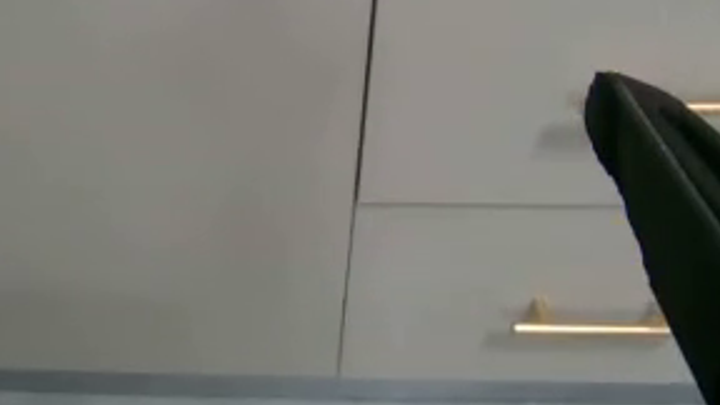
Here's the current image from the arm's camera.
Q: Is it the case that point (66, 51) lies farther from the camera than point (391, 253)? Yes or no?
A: No
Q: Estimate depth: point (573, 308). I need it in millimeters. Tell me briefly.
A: The camera depth at point (573, 308) is 666 millimetres.
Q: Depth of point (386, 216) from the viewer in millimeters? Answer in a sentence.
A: From the viewpoint of this photo, point (386, 216) is 580 millimetres away.
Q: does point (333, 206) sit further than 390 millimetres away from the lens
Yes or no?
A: Yes
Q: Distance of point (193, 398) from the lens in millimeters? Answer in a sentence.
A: The estimated depth of point (193, 398) from the camera is 785 millimetres.
